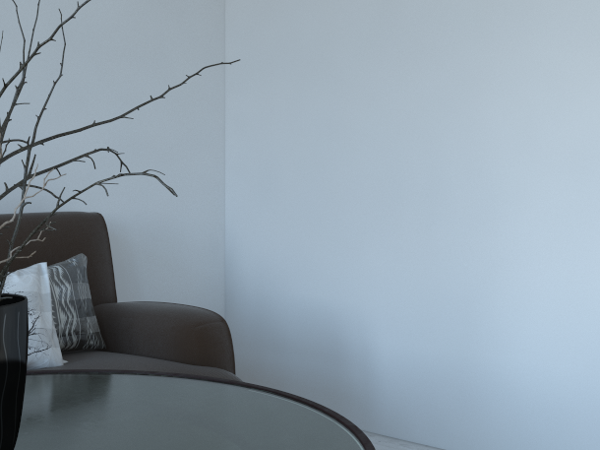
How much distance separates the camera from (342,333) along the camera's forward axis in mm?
3321

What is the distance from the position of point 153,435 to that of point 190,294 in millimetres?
1964

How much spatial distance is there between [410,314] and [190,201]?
103 cm

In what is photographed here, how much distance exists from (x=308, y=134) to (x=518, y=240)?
97 cm

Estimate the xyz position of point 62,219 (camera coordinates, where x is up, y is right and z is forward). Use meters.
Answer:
(0.02, -0.76, 2.83)

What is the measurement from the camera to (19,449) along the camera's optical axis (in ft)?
5.05

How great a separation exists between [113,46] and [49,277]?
1038mm

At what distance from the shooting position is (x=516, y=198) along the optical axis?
9.27ft

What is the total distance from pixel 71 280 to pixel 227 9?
151 centimetres

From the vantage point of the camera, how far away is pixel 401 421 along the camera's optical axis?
3165 mm

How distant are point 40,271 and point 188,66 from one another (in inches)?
51.1

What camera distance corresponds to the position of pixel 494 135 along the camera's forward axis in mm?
2866

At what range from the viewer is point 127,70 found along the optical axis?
3269mm

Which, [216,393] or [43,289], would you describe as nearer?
[216,393]

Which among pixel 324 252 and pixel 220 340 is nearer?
pixel 220 340

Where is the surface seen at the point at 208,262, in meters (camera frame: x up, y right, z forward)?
(-0.15, -0.38, 3.63)

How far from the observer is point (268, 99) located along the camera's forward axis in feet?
11.5

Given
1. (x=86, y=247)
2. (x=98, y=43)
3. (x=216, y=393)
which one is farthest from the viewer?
(x=98, y=43)

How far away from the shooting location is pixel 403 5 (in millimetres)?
3071

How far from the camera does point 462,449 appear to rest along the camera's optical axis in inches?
118

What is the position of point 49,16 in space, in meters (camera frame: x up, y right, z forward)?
(0.71, -0.85, 3.01)

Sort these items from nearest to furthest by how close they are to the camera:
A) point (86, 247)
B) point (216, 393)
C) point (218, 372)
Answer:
1. point (216, 393)
2. point (218, 372)
3. point (86, 247)
